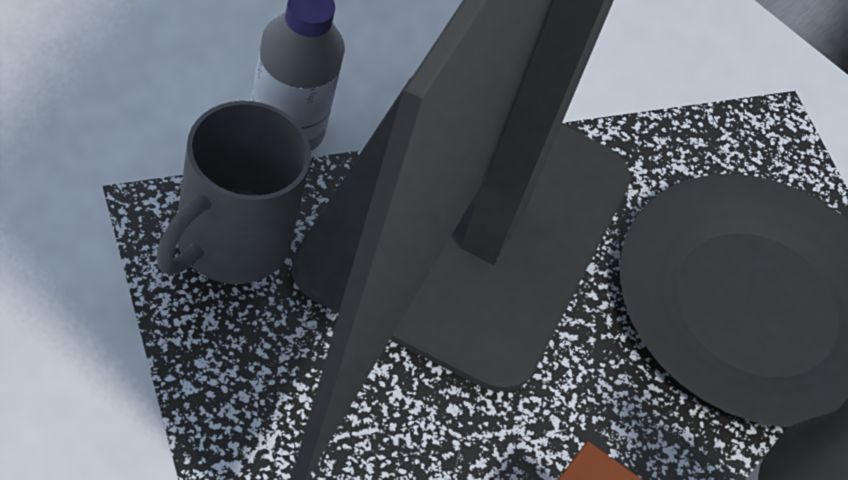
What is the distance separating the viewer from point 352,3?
120.8cm

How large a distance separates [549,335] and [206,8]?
13.49 inches

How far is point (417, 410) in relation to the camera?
3.370ft

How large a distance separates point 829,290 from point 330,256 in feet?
1.129

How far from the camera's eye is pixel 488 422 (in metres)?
1.032

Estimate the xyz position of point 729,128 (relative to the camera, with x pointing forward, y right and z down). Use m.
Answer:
(1.210, 0.221, -0.081)

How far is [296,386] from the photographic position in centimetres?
102.0

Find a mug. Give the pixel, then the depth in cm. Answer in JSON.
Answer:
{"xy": [228, 220], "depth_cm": 99.8}

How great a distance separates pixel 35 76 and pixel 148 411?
262 mm

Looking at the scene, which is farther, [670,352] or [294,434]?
[670,352]

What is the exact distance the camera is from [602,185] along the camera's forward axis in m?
1.144

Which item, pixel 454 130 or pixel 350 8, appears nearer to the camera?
pixel 454 130

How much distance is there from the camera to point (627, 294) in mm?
1089

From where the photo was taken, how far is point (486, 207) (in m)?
1.049

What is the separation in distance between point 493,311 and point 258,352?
0.153m

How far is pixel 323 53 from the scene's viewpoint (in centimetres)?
104.9

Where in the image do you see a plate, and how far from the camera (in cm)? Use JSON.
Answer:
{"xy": [743, 295], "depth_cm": 112.2}

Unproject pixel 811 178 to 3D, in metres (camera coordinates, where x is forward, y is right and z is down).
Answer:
(1.198, 0.278, -0.044)
